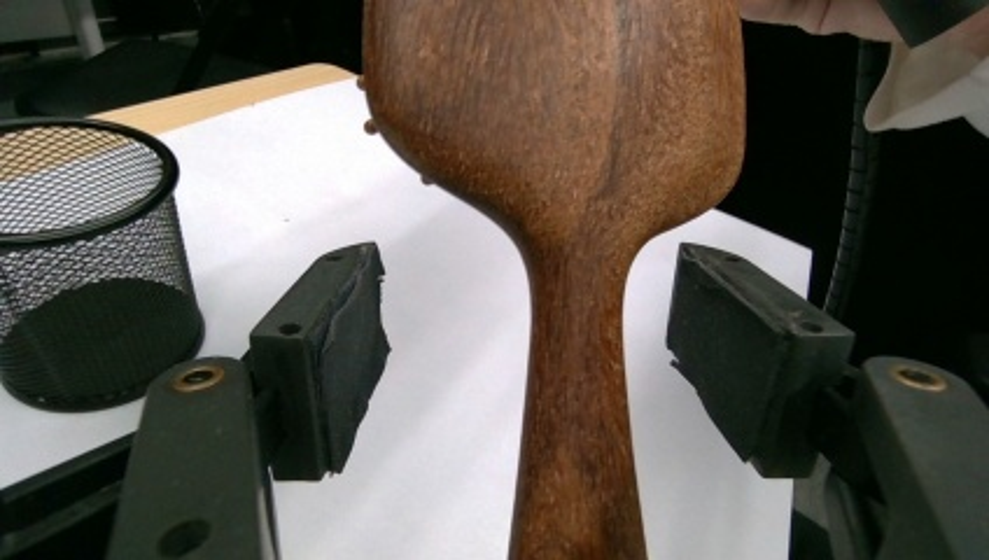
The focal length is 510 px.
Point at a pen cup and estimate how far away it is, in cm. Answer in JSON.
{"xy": [101, 320], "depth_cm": 20.1}
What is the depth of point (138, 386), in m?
0.23
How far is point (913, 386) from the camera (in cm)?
6.7
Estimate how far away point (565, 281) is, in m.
0.09
